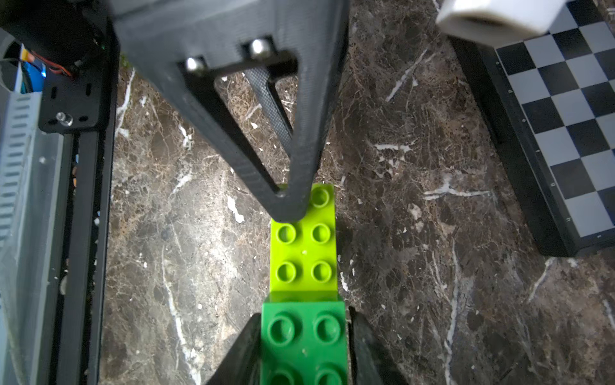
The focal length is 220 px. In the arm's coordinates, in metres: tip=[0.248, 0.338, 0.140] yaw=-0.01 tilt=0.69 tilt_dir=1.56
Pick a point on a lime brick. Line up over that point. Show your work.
Lime brick: pixel (304, 262)
Going straight down, the gripper lands at: (305, 321)
Offset right in the picture ~ -0.001 m
Offset up in the picture ~ 0.023 m
Picture right, in the arm's axes = (cos(yaw), sin(yaw)) = (cos(-0.01), sin(-0.01)) = (1.000, -0.010)
Picture up, in the arm's axes = (-sin(yaw), cos(yaw)) = (0.010, 1.000)
Move = offset right * picture right + offset up * picture up = -0.001 * (1.000, -0.010) + 0.023 * (0.010, 1.000) = (-0.001, 0.023) m
Target = tip + move = (0.248, 0.338) + (-0.001, 0.023) = (0.247, 0.361) m
Length of the move = sqrt((-0.001)**2 + 0.023**2) = 0.023 m
Already lined up (within 0.02 m)? 0.023 >= 0.02, so no
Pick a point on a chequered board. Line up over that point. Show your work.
Chequered board: pixel (560, 66)
Going straight down, the gripper lands at: (305, 321)
Offset right in the picture ~ 0.263 m
Offset up in the picture ~ 0.206 m
Picture right, in the arm's axes = (cos(yaw), sin(yaw)) = (cos(-0.01), sin(-0.01)) = (1.000, -0.010)
Picture up, in the arm's axes = (-sin(yaw), cos(yaw)) = (0.010, 1.000)
Move = offset right * picture right + offset up * picture up = 0.263 * (1.000, -0.010) + 0.206 * (0.010, 1.000) = (0.265, 0.203) m
Target = tip + move = (0.248, 0.338) + (0.265, 0.203) = (0.513, 0.541) m
Length of the move = sqrt(0.265**2 + 0.203**2) = 0.334 m
Already lined up (within 0.02 m)? 0.334 >= 0.02, so no
